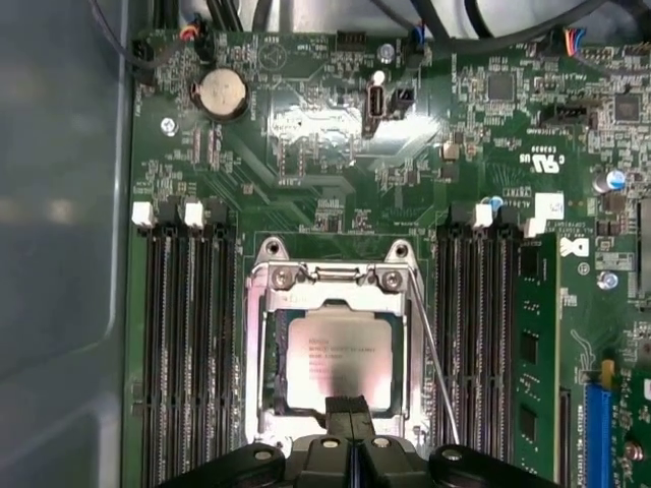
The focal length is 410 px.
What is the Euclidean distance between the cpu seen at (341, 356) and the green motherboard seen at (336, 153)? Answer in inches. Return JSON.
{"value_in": 3.4}
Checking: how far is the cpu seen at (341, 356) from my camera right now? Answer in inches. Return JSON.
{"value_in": 6.6}
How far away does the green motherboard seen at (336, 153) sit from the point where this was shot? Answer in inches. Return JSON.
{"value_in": 7.0}
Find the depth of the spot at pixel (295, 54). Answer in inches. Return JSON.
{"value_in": 7.0}
